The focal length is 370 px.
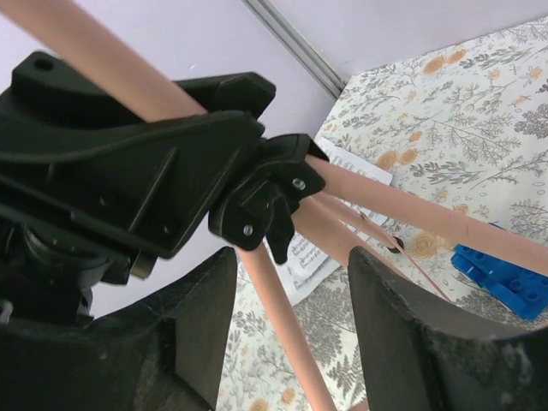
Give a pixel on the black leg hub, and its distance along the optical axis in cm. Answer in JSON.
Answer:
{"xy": [265, 197], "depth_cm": 15.5}

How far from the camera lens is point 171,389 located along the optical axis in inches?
2.87

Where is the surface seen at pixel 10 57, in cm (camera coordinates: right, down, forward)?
(-38.4, -21.6, 55.9)

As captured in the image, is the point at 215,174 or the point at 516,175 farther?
the point at 516,175

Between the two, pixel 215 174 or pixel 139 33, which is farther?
pixel 139 33

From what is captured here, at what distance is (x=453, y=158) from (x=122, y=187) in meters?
0.431

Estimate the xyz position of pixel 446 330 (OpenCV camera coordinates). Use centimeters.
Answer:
(3.1, 2.2, 6.4)

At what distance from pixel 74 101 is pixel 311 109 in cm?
72.8

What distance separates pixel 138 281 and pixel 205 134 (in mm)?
601

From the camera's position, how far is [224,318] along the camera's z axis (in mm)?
123

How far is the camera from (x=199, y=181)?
0.155 metres

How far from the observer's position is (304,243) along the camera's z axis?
0.607 metres

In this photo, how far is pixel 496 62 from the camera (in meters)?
0.510

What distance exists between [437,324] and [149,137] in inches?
4.67

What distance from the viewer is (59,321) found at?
0.244m

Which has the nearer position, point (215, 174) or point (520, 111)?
point (215, 174)

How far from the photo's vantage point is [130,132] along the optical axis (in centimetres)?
14.5

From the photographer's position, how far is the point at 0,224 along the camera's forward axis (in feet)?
0.715
